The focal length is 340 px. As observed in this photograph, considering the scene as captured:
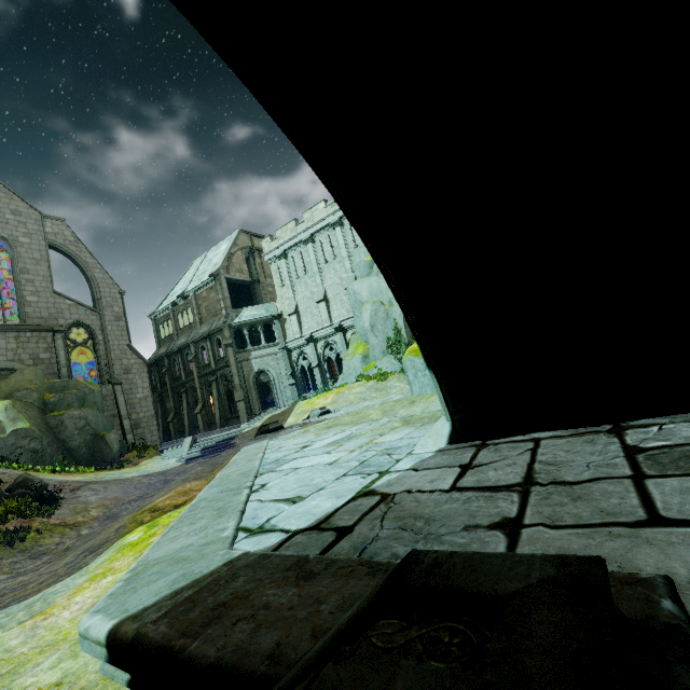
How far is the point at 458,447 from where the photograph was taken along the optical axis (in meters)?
3.41

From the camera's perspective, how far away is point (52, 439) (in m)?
20.2

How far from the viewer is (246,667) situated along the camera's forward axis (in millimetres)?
1132

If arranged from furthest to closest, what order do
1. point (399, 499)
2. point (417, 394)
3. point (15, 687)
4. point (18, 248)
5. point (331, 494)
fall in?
point (18, 248), point (417, 394), point (15, 687), point (331, 494), point (399, 499)

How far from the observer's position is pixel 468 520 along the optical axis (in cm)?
183

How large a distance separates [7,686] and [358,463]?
3855 mm

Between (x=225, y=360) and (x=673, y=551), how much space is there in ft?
107

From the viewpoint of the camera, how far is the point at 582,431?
291 cm

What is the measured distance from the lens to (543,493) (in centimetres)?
193

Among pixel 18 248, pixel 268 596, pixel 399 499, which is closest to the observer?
pixel 268 596

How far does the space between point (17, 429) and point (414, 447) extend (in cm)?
2393

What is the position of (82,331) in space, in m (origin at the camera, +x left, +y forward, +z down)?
(22.15, 29.11, -1.14)

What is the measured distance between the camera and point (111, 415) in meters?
26.6

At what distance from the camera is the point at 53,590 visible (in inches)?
232

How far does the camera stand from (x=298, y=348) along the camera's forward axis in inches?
1248

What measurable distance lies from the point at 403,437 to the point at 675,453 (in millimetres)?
3055

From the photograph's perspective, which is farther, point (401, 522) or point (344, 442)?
point (344, 442)

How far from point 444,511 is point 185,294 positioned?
3921 cm

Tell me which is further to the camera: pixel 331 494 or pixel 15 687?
pixel 15 687

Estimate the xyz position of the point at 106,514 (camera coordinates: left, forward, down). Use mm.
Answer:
(9096, 13141, 6468)

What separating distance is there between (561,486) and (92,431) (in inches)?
1062

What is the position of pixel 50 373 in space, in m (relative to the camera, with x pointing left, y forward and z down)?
(21.07, 24.66, 2.04)

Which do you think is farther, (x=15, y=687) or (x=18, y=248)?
(x=18, y=248)
